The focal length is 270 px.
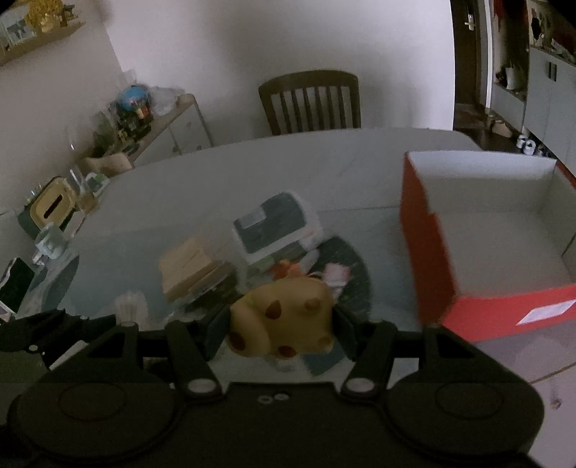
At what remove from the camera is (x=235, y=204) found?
480mm

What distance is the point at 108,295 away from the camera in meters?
0.398

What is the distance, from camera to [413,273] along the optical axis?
0.306 meters

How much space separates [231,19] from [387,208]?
110.5cm

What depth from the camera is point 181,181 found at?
59.4cm

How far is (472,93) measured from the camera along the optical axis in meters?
2.039

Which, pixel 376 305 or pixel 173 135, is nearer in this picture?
pixel 376 305

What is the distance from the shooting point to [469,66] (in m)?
1.821

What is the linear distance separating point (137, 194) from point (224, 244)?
375mm

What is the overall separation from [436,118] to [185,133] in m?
1.217

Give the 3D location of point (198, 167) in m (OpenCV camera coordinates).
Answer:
(-0.208, -0.194, 0.616)

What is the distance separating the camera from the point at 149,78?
1054mm

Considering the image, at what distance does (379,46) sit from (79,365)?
1.311m

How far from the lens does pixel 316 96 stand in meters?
1.086

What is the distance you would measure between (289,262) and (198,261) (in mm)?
117

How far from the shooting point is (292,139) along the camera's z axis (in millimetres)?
603

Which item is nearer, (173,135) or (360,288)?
(360,288)

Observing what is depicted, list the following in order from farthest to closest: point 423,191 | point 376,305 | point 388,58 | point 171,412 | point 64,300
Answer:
point 388,58
point 64,300
point 376,305
point 423,191
point 171,412

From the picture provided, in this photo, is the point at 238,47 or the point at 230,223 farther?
the point at 238,47

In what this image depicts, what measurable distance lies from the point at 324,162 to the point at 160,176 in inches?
17.18

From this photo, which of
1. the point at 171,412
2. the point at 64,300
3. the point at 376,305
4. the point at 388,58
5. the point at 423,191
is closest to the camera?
the point at 171,412

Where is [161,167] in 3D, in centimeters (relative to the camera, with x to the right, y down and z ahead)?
(-35.0, -22.7, 69.0)

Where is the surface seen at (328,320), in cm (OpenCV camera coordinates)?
(2.0, 3.3, 11.8)
